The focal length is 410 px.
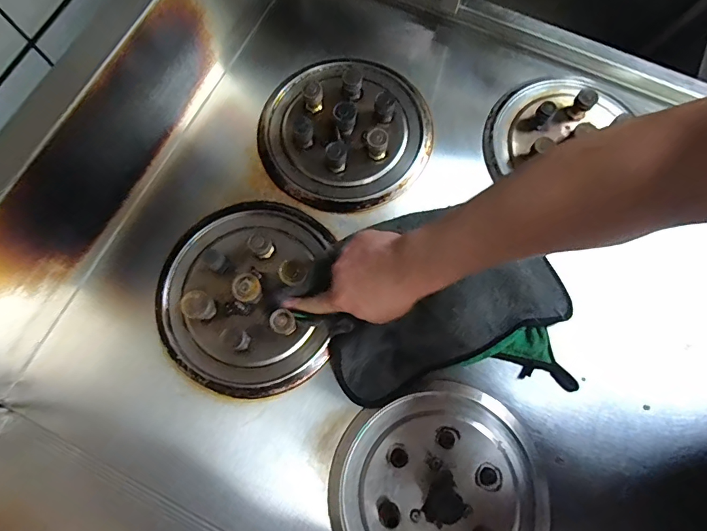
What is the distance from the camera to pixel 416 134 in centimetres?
54.2

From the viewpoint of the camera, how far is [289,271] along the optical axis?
1.467 ft

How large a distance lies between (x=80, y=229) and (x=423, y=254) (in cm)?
59.7

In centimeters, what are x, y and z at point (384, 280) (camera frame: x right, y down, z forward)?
(2.9, 1.4, 38.2)

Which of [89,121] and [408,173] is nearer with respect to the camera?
[408,173]

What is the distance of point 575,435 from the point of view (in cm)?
44.5

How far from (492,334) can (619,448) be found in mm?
176

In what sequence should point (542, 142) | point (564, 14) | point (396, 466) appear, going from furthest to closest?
point (564, 14) → point (542, 142) → point (396, 466)

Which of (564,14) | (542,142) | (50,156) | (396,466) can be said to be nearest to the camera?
(396,466)

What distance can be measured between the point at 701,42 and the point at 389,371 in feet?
2.59

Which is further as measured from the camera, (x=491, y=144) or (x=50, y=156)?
(x=50, y=156)

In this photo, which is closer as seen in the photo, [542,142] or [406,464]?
[406,464]

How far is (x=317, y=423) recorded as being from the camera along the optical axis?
1.458ft

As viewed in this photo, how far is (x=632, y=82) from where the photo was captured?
56.2 centimetres

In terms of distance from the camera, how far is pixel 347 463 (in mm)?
434

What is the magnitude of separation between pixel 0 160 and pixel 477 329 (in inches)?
25.85

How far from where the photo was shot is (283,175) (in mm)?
525

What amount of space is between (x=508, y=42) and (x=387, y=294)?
444 millimetres

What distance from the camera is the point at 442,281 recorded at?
0.35 meters

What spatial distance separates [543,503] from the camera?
434 millimetres

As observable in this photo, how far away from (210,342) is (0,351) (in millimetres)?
209

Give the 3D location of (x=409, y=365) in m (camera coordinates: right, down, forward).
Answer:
(0.061, 0.109, 0.450)

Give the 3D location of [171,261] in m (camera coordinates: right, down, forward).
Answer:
(-0.218, -0.004, 0.494)
